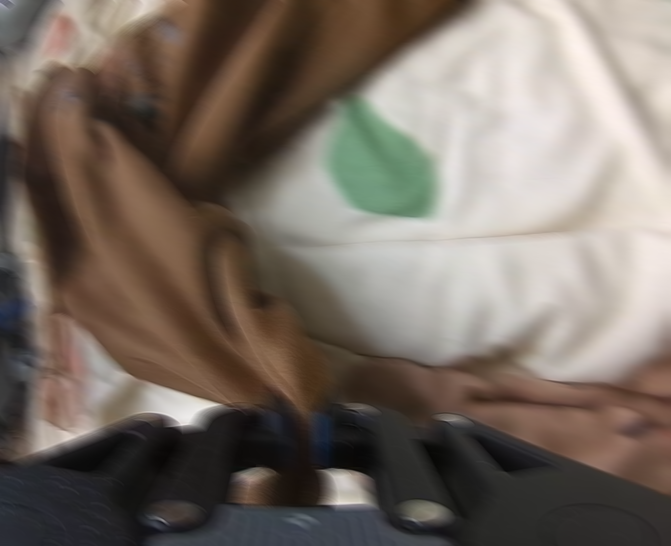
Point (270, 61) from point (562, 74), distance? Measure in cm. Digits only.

15.0

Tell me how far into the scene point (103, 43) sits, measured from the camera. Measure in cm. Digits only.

40.9

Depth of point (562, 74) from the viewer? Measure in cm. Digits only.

15.2

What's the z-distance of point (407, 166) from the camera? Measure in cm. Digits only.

19.6

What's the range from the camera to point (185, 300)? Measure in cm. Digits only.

16.4

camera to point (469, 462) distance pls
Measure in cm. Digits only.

7.1

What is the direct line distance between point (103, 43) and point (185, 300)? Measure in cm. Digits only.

44.2

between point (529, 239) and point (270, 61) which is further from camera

point (270, 61)

